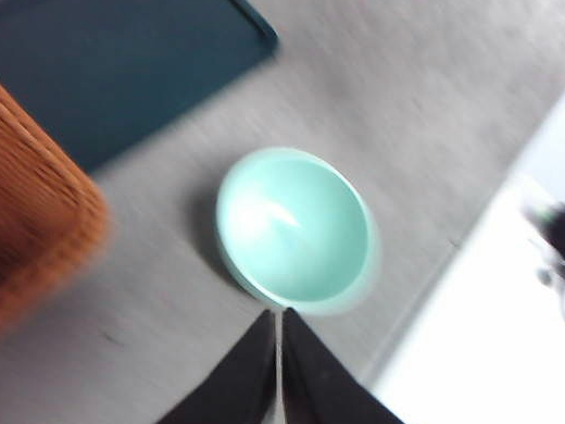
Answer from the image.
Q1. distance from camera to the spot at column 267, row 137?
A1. 44.6cm.

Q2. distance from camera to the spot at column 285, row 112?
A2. 46.5cm.

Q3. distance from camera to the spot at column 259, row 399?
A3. 9.0cm.

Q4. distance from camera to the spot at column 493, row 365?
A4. 43.4cm.

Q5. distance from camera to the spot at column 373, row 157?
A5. 48.4cm.

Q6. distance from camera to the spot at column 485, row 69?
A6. 61.5cm.

